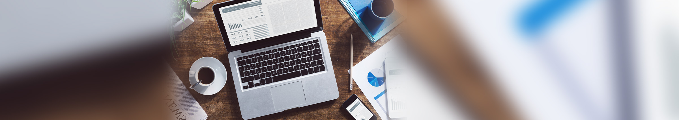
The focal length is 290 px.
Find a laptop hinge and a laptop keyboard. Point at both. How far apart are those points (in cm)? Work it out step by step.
Laptop hinge: at (274, 43), depth ≈ 90.4 cm
Laptop keyboard: at (280, 63), depth ≈ 92.4 cm
Difference in the image plane ≈ 6.6 cm
Depth difference = 92.4 − 90.4 = 2.0 cm
Distance = √(difference in the image plane² + depth difference²) = √(6.6² + 2.0²) = 6.9 cm
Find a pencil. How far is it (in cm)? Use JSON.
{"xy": [351, 63], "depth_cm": 94.4}
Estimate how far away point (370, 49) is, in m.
0.953
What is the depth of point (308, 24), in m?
0.874
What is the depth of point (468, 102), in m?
0.458
